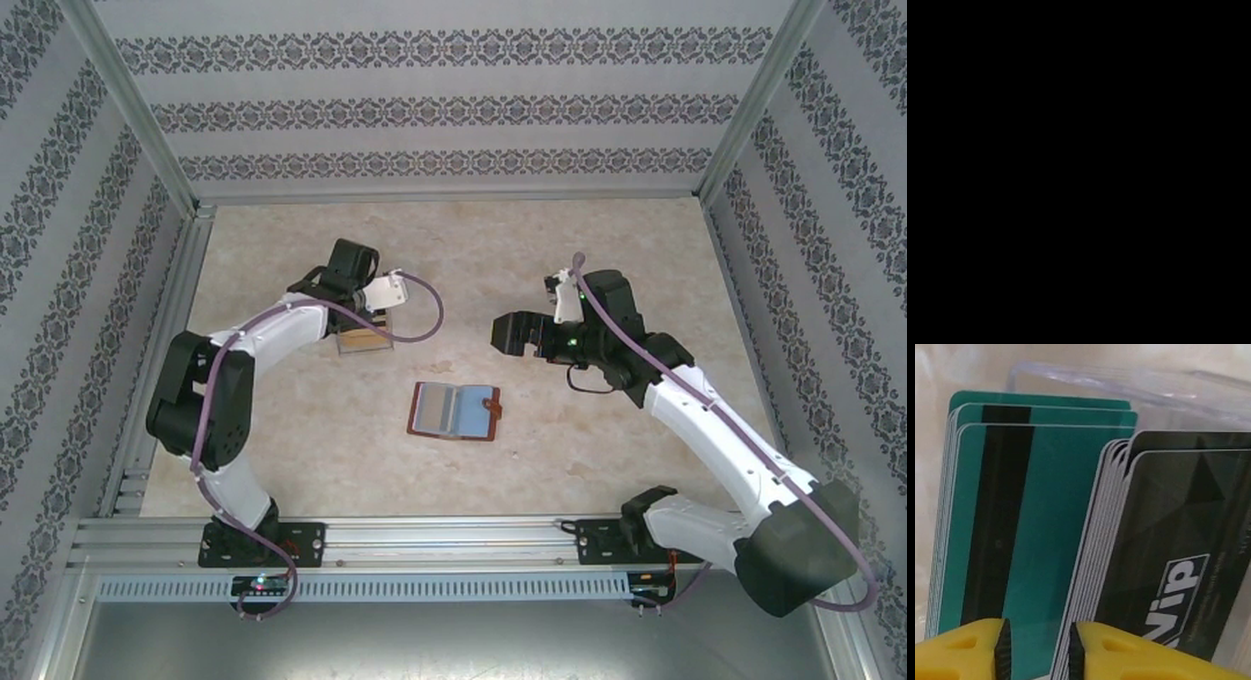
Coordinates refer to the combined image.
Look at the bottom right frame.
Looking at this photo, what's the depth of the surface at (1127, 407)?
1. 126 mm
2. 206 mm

1. 126 mm

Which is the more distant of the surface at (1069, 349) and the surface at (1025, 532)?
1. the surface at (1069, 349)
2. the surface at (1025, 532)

1. the surface at (1069, 349)

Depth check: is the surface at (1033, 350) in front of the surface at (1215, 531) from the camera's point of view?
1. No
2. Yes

1. No

